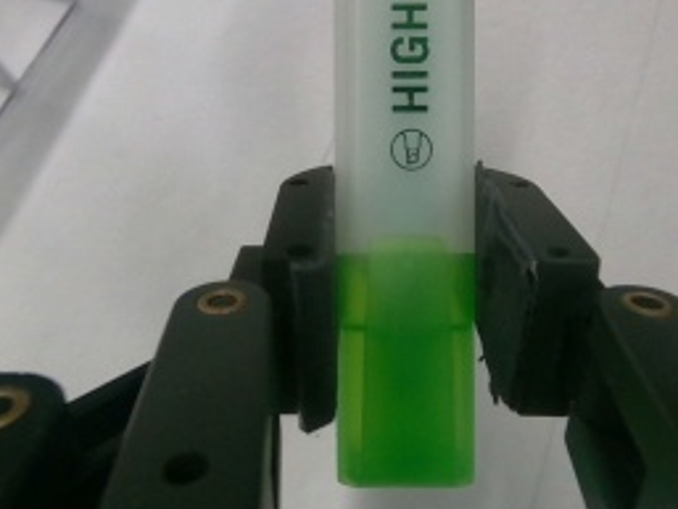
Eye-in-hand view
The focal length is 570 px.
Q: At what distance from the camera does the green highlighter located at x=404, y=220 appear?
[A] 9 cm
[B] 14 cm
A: [A]
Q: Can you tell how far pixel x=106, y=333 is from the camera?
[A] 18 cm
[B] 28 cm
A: [A]
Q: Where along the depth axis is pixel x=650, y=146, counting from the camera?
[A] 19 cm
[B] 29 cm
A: [A]
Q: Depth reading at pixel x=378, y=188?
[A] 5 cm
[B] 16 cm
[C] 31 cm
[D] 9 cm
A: [D]
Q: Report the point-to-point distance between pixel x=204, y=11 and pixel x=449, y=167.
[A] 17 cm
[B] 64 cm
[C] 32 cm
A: [A]
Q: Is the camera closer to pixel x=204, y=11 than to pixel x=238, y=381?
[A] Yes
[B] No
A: [B]
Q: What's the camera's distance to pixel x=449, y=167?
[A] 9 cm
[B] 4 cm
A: [A]
